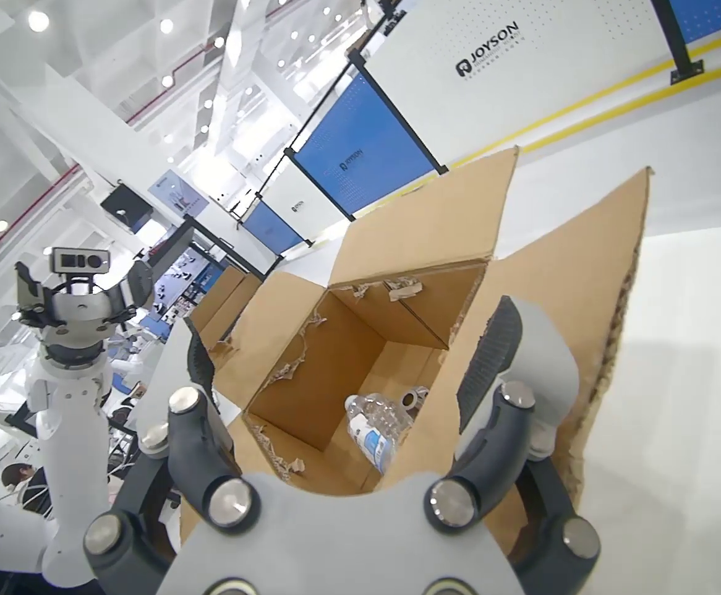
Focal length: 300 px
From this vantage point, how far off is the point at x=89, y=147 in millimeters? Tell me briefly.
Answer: Estimated at 2789 millimeters.
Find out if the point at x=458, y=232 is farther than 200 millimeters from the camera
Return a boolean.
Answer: True
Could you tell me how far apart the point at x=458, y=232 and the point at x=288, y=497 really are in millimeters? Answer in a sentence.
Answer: It comes to 262 millimeters.
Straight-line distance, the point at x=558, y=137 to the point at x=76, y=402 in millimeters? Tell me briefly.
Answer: Approximately 2229 millimeters.
